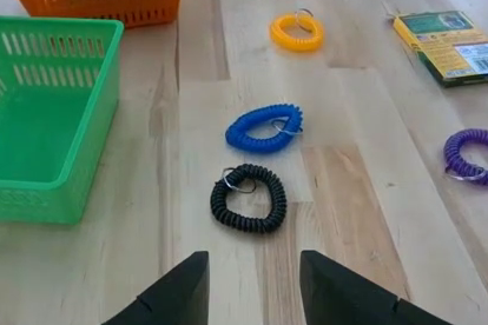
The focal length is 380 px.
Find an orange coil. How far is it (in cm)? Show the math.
Position in the image: (298, 45)
Edge pixels: (270, 31), (323, 31)
Span in the image = 323 - 270 = 53 px
Real span ≈ 5.0 cm
Depth = focal length × real span / span in the image = 380 × 5.0 / 53 = 35.8 cm
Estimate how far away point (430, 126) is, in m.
0.297
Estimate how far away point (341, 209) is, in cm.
25.0
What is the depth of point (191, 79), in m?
0.325
